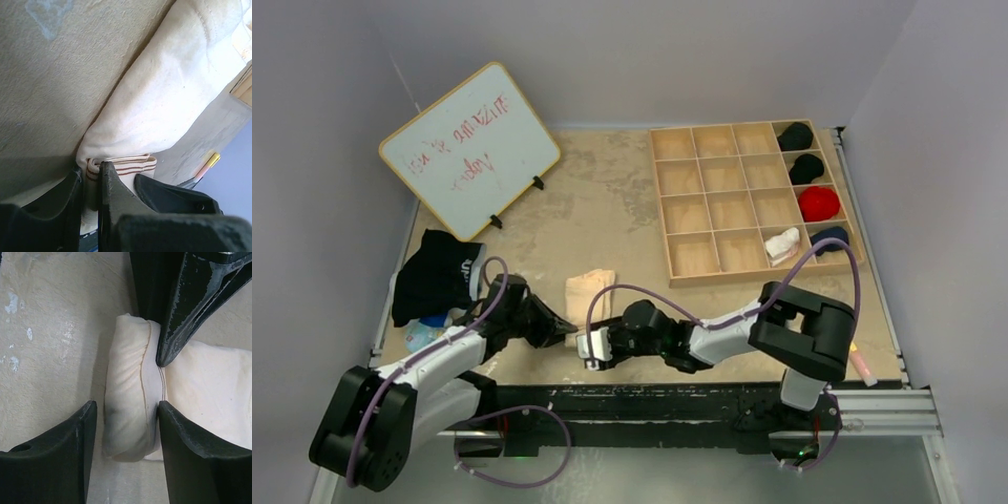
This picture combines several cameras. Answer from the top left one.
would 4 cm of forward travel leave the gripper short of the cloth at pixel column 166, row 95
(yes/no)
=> No
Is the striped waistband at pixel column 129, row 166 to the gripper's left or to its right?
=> It's right for the striped waistband at pixel column 129, row 166.
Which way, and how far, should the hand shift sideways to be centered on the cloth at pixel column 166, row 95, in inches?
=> 1.6 in to the right, approximately.
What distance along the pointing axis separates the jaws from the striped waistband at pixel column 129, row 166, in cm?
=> About 0.8 cm along the axis.
